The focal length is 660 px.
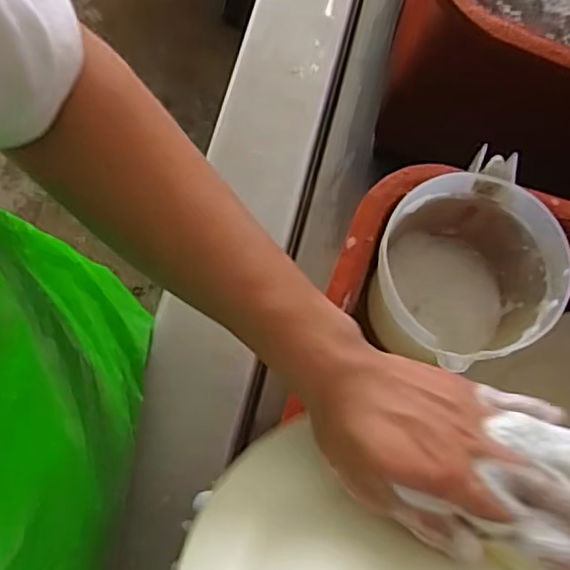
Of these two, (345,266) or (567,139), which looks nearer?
(345,266)

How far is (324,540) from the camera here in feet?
1.222

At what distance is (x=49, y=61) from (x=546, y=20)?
0.504m

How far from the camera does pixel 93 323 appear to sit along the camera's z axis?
18.83 inches

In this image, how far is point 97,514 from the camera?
37.9cm

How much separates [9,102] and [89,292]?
21.5 centimetres

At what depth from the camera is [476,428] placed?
36.6cm

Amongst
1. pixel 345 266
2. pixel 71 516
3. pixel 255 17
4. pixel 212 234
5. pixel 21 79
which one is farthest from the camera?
pixel 255 17

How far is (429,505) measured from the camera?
350 millimetres

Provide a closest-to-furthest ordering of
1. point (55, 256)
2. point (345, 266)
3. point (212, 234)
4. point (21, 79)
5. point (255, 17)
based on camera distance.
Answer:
point (21, 79), point (212, 234), point (55, 256), point (345, 266), point (255, 17)

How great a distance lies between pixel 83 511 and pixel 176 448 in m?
0.229

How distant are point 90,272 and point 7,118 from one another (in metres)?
0.214

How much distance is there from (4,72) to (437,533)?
12.26 inches

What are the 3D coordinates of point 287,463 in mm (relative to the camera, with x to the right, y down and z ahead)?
(2, 109, 398)

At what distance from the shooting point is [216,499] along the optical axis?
0.383 meters

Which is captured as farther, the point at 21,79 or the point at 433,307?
the point at 433,307

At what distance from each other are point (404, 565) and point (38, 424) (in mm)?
213

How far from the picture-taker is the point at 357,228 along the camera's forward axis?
544 mm

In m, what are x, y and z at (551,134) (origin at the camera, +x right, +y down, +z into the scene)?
(0.296, -0.167, 0.744)

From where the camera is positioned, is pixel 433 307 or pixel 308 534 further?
pixel 433 307

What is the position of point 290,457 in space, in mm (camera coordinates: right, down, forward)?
(3, 106, 400)

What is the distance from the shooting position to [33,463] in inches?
11.26

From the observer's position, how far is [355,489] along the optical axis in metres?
0.359
